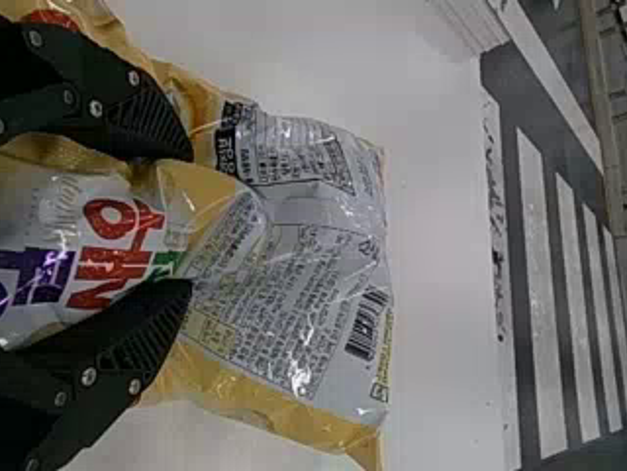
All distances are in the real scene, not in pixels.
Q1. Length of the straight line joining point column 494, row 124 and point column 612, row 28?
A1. Approximately 574 centimetres.

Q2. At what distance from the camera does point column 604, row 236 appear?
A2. Approximately 491 centimetres.

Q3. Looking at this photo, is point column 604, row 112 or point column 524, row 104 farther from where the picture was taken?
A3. Point column 604, row 112.

